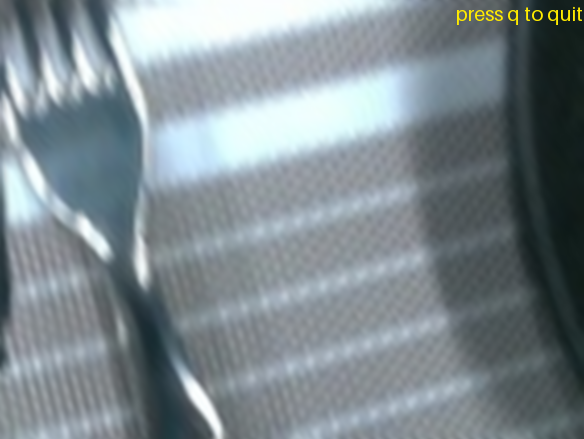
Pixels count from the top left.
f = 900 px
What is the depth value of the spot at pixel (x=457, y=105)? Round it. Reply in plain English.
The spot at pixel (x=457, y=105) sits about 17cm away.
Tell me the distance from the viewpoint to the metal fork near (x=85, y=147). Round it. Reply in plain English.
I'd estimate 16cm.
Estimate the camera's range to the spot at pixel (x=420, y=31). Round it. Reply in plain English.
That's 17cm.
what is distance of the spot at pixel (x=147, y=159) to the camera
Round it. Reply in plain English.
I'd say 16cm.
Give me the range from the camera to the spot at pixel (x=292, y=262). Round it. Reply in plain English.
About 17cm.
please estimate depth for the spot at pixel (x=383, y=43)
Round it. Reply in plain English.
The spot at pixel (x=383, y=43) sits about 17cm away.
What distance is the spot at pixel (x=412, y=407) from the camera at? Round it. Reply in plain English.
About 17cm.
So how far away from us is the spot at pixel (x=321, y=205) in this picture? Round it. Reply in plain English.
Approximately 17cm.
